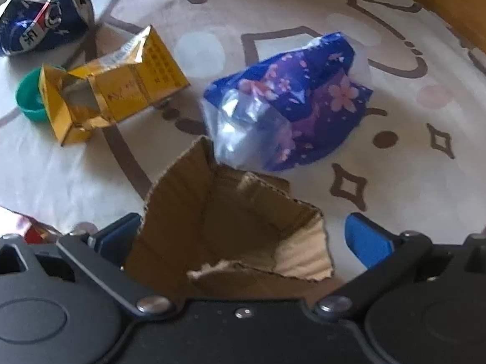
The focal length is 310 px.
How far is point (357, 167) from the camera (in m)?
0.20
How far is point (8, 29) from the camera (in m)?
0.21
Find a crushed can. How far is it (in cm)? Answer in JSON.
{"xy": [26, 26], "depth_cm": 21.8}
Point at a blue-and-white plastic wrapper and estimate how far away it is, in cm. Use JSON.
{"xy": [281, 114], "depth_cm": 17.1}
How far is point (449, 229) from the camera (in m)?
0.17
